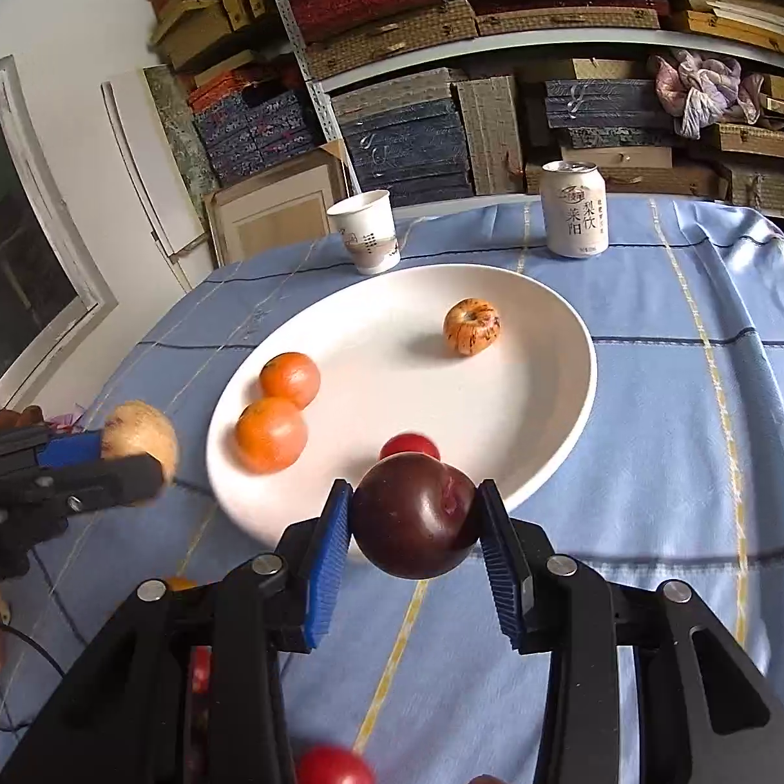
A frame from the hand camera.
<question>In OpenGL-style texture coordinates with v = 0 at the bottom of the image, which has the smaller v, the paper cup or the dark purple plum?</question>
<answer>the dark purple plum</answer>
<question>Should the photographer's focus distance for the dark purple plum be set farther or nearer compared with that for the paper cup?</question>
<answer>nearer</answer>
